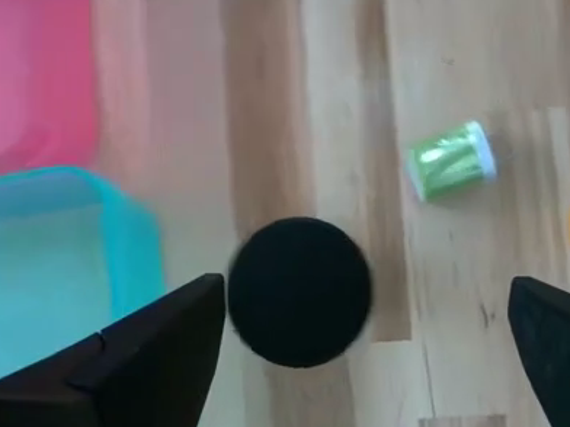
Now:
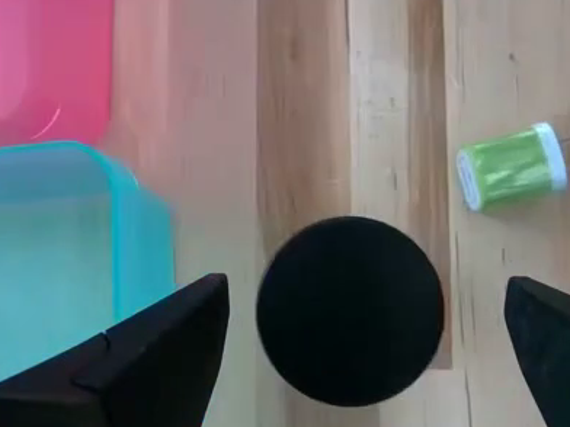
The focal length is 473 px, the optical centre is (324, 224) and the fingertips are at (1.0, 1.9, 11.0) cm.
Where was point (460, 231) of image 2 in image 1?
[412, 218]
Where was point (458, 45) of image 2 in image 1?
[402, 56]
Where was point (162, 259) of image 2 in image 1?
[151, 262]
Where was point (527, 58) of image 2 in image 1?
[462, 63]
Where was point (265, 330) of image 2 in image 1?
[236, 316]
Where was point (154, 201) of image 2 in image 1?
[142, 211]
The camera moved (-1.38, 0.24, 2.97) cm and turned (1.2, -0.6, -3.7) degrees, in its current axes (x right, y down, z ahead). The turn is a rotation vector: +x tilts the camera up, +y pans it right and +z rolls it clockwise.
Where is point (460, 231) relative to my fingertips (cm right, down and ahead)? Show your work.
Match in image 1: (412, 218)
Lens distortion: small
With the camera's turn undone = (412, 218) rotated by (-1.2, 0.6, 3.7) degrees = (417, 234)
Disparity in x = 417 - 460 = -43 px
Pixels from centre = 417 - 324 = 93 px
Depth = (focal length × move right - pixels from centre × move ahead) / disparity = (473 × (-1.38) - 93 × 2.97) / (-43) = (-652.74 - 276.21) / (-43) = -928.95 / (-43) = 21.6 cm
Right of the camera = (x - centre x) × depth / focal length = (460 - 324) × 21.6 / 473 = 6.2 cm
Down from the camera = (y - centre y) × depth / focal length = (231 - 224) × 21.6 / 473 = 0.3 cm
Offset = (right, down, depth) - fingertips = (6.2, 0.3, 21.6) - (1.0, 1.9, 11.0) = (5.2, -1.6, 10.6) cm
Would the fingertips close on that exact spot? no
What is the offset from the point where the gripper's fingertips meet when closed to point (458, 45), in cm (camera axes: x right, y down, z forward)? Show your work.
Match in image 1: (402, 56)
Lens distortion: small
With the camera's turn undone = (402, 56) rotated by (-1.2, 0.6, 3.7) degrees = (417, 72)
Disparity in x = 417 - 458 = -41 px
Pixels from centre = 417 - 324 = 93 px
Depth = (focal length × move right - pixels from centre × move ahead) / disparity = (473 × (-1.38) - 93 × 2.97) / (-41) = (-652.74 - 276.21) / (-41) = -928.95 / (-41) = 22.7 cm
Right of the camera = (x - centre x) × depth / focal length = (458 - 324) × 22.7 / 473 = 6.4 cm
Down from the camera = (y - centre y) × depth / focal length = (45 - 224) × 22.7 / 473 = -8.6 cm
Offset = (right, down, depth) - fingertips = (6.4, -8.6, 22.7) - (1.0, 1.9, 11.0) = (5.4, -10.5, 11.7) cm
Would the fingertips close on that exact spot? no
